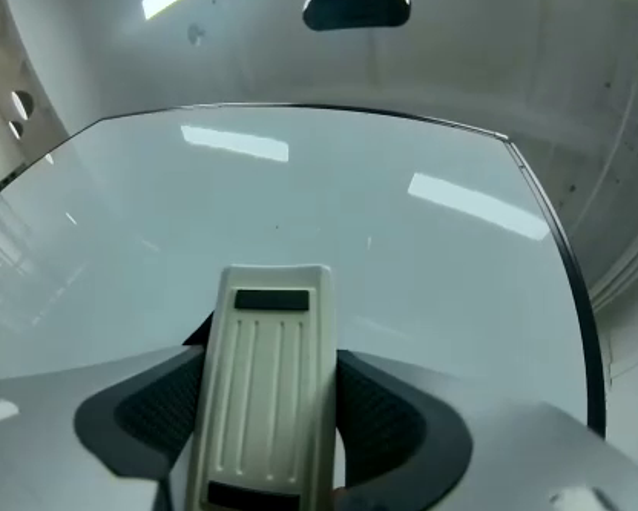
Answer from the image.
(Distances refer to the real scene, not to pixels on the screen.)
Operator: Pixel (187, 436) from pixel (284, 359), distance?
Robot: 4.8 centimeters
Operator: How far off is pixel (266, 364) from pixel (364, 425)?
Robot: 4.0 centimeters
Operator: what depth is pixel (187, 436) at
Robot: 6.6 centimeters
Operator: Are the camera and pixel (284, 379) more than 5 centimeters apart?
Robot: yes
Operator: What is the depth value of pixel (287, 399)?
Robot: 7.7 centimeters
